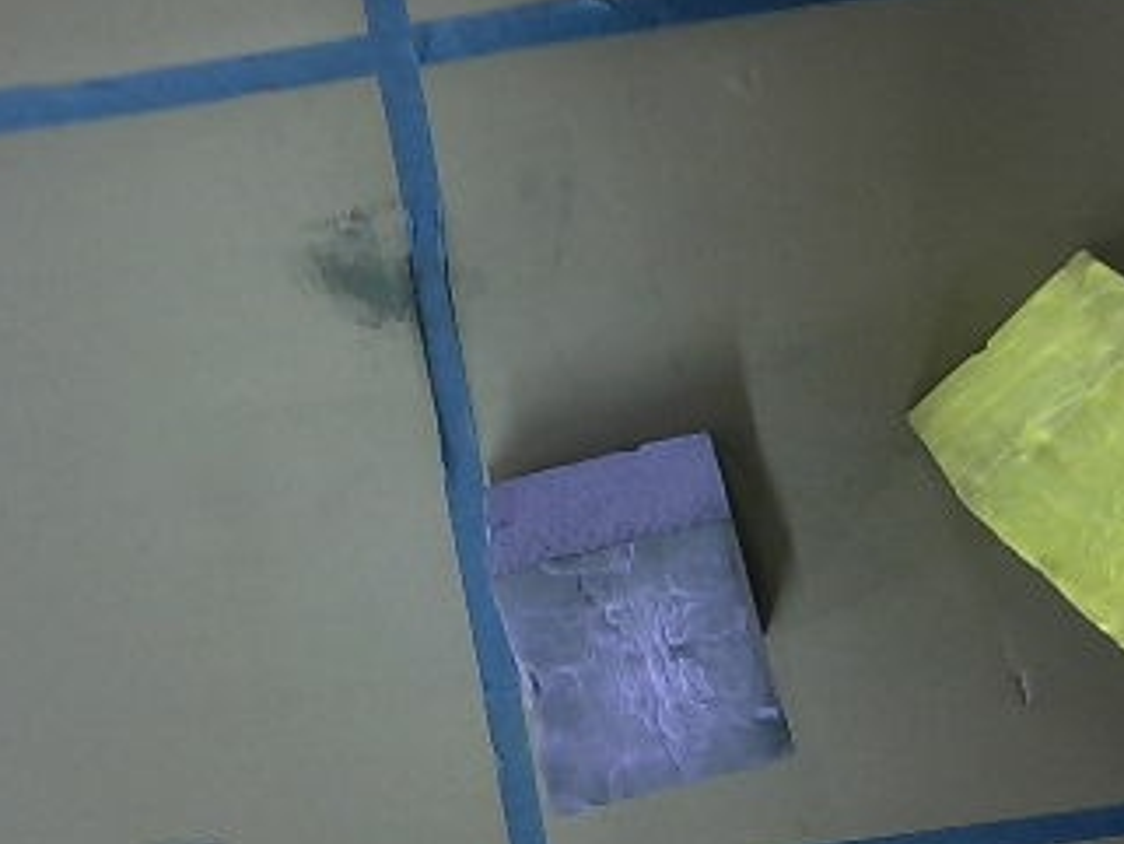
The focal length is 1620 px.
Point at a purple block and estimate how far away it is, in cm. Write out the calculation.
Position in the image: (639, 649)
Opposite edges: (589, 462), (674, 787)
Span in the image = sqrt((674 - 589)^2 + (787 - 462)^2) = 336 px
Actual span: about 8.1 cm
Depth = focal length * actual span / span in the image = 1620 * 8.1 / 336 = 39.1 cm
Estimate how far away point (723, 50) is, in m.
0.394
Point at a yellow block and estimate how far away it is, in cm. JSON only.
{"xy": [1122, 453], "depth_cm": 35.9}
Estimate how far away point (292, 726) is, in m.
0.438
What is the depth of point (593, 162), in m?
0.400
